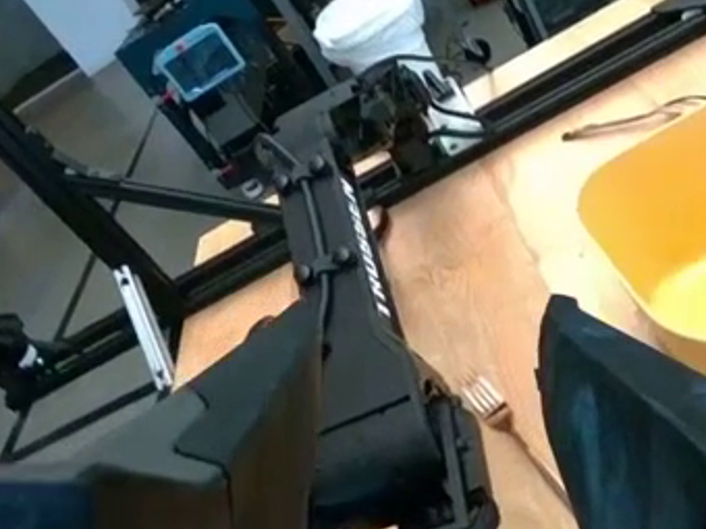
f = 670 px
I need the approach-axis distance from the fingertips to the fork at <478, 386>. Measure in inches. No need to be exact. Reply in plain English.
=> The approach-axis offset between the TCP and the fork at <478, 386> is 14 inches.
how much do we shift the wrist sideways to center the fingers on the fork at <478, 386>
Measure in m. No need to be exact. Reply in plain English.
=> Centering the tool tip on the fork at <478, 386> calls for a sideways translation of 0.08 metres to the right.
